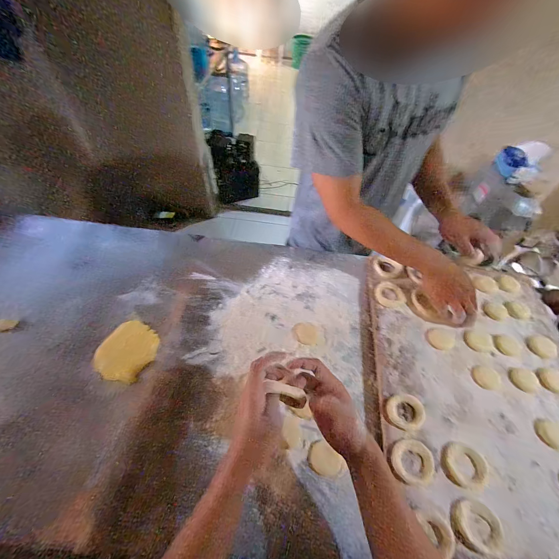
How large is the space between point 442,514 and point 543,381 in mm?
343

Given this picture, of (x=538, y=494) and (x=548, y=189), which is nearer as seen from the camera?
(x=538, y=494)

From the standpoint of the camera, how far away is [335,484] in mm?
448

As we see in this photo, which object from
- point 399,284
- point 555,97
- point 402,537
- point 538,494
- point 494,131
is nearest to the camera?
point 402,537

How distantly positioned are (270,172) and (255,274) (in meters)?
1.719

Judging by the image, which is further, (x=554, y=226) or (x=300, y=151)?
(x=554, y=226)

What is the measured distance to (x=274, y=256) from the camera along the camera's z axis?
72.5cm

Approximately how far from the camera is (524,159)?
48.20 inches

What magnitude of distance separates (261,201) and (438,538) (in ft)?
7.205

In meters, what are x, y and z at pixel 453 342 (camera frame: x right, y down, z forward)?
(0.377, 0.137, 0.576)

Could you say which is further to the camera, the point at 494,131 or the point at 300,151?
the point at 494,131

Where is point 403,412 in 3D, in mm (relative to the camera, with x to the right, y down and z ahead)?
(230, 248, 496)

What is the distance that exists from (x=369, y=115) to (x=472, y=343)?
1.705 feet

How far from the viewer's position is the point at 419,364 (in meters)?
0.554

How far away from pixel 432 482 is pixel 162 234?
78.9cm

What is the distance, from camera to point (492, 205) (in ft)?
4.329

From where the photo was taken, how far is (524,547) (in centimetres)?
40.2

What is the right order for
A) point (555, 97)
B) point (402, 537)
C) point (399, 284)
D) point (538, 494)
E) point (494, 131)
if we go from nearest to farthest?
point (402, 537), point (538, 494), point (399, 284), point (555, 97), point (494, 131)

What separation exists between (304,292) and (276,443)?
1.084 feet

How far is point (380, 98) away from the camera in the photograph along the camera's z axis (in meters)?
0.498

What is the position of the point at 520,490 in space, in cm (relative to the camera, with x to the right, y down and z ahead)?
(40.1, 35.0, 44.3)

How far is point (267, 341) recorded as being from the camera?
58.3cm

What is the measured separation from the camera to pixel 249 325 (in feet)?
1.979
